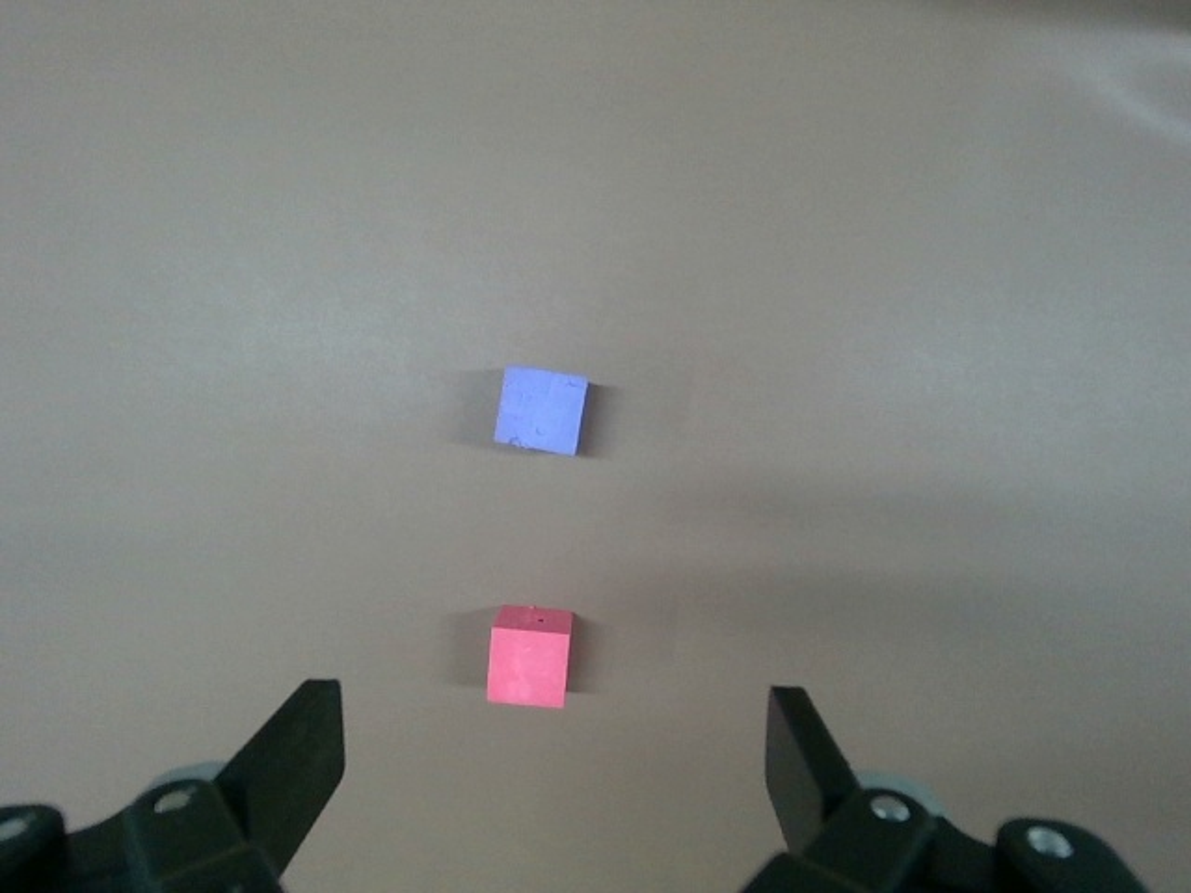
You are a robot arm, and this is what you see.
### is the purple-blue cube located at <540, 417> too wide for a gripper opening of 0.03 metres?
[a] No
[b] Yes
[b] Yes

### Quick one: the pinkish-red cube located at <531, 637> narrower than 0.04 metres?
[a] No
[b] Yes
[a] No

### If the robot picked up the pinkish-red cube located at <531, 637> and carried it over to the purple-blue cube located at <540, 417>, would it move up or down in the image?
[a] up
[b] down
[a] up

